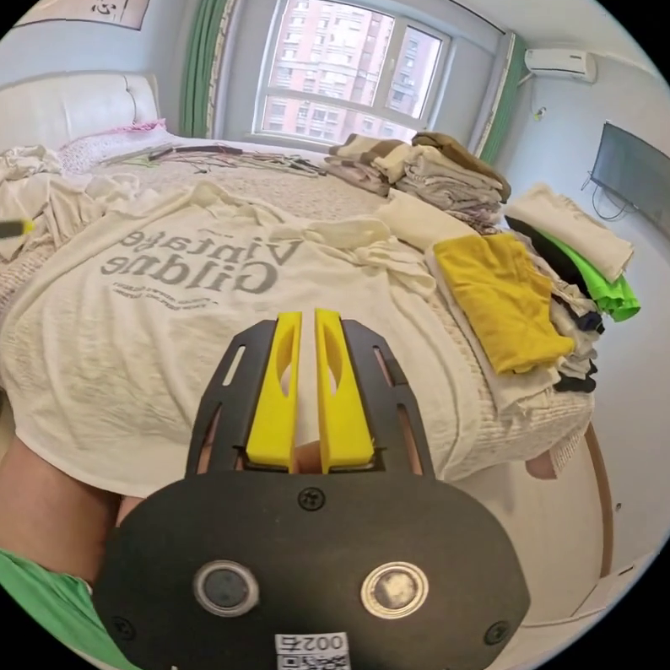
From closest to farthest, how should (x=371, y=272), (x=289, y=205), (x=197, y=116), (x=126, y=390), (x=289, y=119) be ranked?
(x=126, y=390) → (x=371, y=272) → (x=289, y=205) → (x=197, y=116) → (x=289, y=119)

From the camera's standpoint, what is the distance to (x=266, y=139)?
1951mm

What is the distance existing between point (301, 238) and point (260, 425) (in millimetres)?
422

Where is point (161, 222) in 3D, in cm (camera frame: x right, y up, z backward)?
(-38.7, 24.9, -40.2)

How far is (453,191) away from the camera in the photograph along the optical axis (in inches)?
28.36

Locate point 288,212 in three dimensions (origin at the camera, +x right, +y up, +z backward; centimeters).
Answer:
(-12.0, 32.3, -56.3)

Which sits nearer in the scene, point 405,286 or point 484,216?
point 405,286

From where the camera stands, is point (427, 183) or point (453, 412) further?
point (427, 183)

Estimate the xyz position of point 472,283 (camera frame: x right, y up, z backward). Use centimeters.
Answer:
(24.4, 8.7, -37.7)

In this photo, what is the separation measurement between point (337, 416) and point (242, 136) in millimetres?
2979

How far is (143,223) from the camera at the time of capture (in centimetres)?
38.4

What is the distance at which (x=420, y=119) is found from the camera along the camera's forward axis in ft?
6.54

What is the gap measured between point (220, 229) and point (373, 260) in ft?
1.06

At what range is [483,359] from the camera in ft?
1.09

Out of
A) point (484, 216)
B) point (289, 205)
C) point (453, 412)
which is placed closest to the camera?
point (453, 412)

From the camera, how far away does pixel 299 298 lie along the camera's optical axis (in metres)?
0.34

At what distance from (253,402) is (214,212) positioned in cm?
58.0

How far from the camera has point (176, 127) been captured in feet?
4.77

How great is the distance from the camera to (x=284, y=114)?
1.89 metres

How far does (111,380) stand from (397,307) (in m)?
0.41

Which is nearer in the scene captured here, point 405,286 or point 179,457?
point 179,457

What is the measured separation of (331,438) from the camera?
66mm

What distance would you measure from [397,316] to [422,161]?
695 mm
